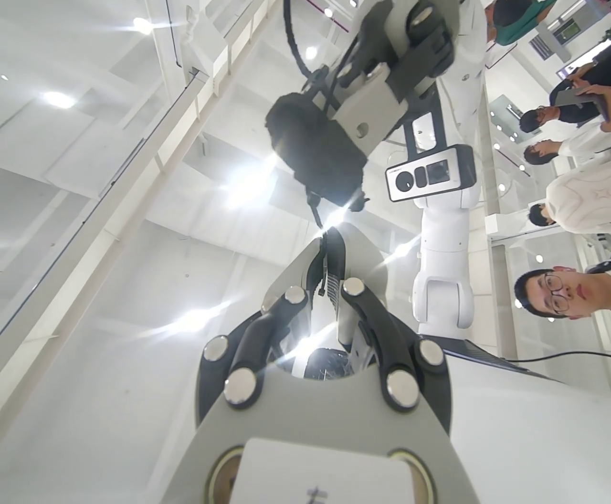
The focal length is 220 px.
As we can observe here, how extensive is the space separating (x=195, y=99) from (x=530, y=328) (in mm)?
8424

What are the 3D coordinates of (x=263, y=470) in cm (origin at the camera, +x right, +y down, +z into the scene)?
(-1.2, 4.8, 4.3)

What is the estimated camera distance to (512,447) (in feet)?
0.87

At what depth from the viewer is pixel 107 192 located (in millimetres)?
3217

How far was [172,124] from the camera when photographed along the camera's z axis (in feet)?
12.19

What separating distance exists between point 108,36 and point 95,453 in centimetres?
657.6

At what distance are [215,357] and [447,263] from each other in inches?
18.62

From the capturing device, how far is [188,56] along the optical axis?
377.7 cm

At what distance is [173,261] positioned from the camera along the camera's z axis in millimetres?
4184

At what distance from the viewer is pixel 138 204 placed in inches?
145.96

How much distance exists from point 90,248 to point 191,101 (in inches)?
115.60

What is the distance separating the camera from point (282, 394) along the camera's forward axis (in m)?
0.06

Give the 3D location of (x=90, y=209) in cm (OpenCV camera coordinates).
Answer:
(-353.6, -40.3, 321.9)

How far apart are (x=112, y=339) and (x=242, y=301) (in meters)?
2.08

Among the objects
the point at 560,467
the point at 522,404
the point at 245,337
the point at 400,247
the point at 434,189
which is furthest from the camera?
the point at 400,247

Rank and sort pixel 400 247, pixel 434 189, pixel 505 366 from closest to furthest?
pixel 434 189, pixel 505 366, pixel 400 247

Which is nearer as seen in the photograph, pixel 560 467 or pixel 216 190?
pixel 560 467

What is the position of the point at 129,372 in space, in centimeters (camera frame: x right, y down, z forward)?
(-329.7, 231.7, 360.5)

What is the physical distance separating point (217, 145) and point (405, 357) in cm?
599.9

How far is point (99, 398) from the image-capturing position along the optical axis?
3.35m

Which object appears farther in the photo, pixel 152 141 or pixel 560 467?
pixel 152 141

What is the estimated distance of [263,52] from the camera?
5599 mm
